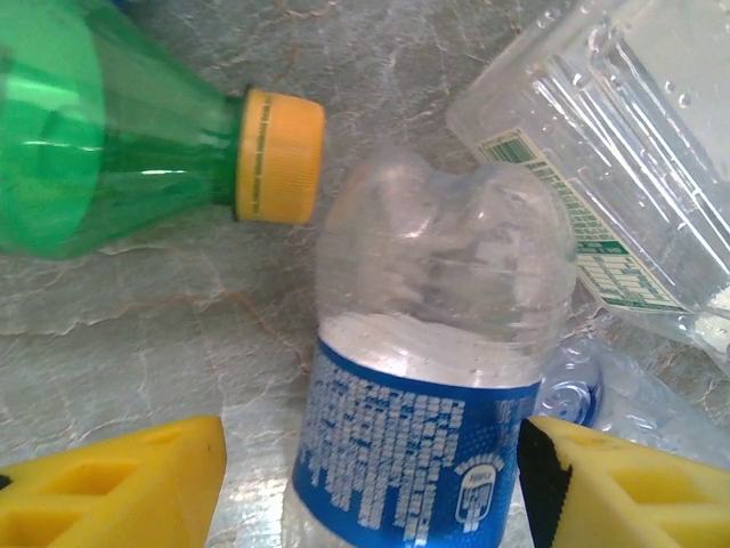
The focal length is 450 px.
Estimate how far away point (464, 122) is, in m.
0.137
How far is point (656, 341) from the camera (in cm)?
16.4
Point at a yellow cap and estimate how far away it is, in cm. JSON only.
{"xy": [282, 128], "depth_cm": 9.6}
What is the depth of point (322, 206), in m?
0.142
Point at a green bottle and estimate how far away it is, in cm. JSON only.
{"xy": [118, 142], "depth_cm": 8.8}
